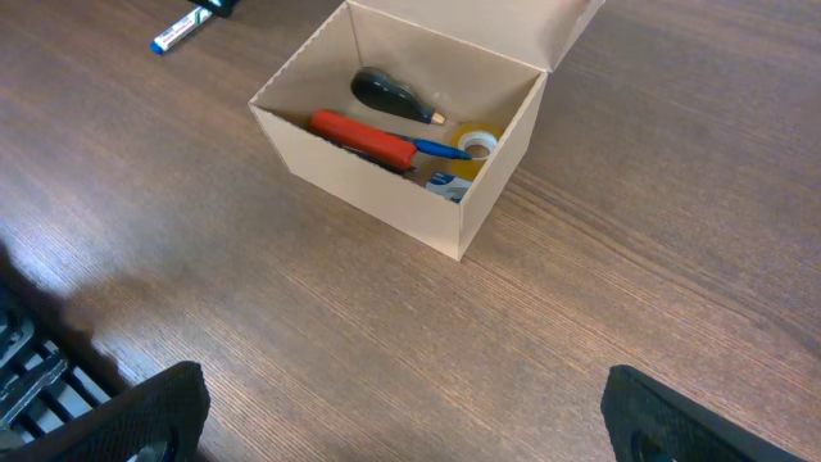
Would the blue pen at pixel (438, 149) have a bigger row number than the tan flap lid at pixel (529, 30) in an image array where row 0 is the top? yes
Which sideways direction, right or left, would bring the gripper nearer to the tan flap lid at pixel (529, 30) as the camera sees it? right
